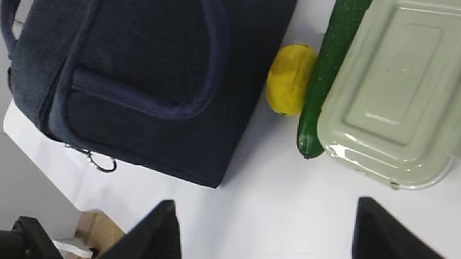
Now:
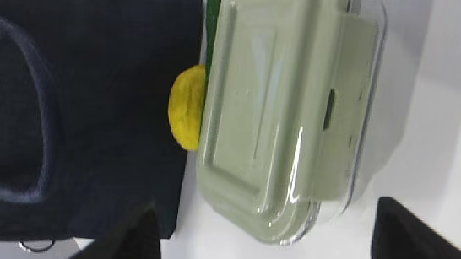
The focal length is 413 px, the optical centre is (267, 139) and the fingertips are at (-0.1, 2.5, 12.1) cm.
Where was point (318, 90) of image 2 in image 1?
out of view
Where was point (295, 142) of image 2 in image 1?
[451, 115]
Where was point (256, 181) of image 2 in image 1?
[403, 138]
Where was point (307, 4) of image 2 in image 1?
out of view
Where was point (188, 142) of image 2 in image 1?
[285, 104]
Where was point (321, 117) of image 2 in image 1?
out of view
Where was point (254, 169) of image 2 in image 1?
[402, 129]
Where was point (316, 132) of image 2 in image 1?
out of view
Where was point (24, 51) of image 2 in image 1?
out of view
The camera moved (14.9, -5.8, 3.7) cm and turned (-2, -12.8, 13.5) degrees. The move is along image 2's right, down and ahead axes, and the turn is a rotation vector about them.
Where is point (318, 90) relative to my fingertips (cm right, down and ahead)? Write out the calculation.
In image 1: out of view, so can't triangulate
Estimated depth ≈ 18.4 cm
Right of the camera = (x − centre x) × depth / focal length = (318 − 267) × 18.4 / 413 = 2.3 cm
Down from the camera = (y − centre y) × depth / focal length = (90 − 139) × 18.4 / 413 = -2.2 cm
From the fingertips = (right, down, depth) − fingertips = (2.3, -2.2, 18.4) − (-0.1, 2.5, 12.1) = (2.4, -4.7, 6.3) cm
Would the fingertips close on that exact spot? no
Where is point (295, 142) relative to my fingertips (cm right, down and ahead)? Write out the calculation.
In image 1: (451, 115)
Lens distortion: small
Without the rotation = (451, 115) rotated by (2, 12.8, -13.5) degrees = (562, 36)
Shift in x = 562 − 295 = 267 px
Pixels from centre = 562 − 267 = 295 px
Depth = (focal length × move right − pixels from centre × move ahead) / shift = (413 × 14.9 − 295 × 3.7) / 267 = (6153.7 − 1091.5) / 267 = 5062.2 / 267 = 19.0 cm
Right of the camera = (x − centre x) × depth / focal length = (295 − 267) × 19.0 / 413 = 1.3 cm
Down from the camera = (y − centre y) × depth / focal length = (142 − 139) × 19.0 / 413 = 0.1 cm
From the fingertips = (right, down, depth) − fingertips = (1.3, 0.1, 19.0) − (-0.1, 2.5, 12.1) = (1.4, -2.4, 6.9) cm
Would the fingertips close on that exact spot? no
